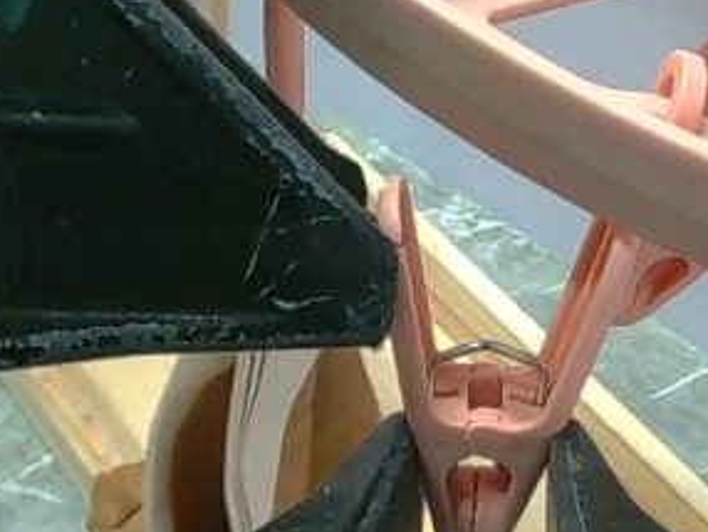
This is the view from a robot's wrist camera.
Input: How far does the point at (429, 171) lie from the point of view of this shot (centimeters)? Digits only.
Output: 70.4
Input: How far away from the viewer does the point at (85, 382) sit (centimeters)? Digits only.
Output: 53.0
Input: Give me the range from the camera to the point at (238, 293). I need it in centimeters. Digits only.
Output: 11.2
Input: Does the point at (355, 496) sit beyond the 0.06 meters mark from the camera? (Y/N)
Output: Y.
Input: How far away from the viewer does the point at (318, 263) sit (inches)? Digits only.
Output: 4.5
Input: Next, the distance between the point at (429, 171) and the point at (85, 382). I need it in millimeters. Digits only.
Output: 289
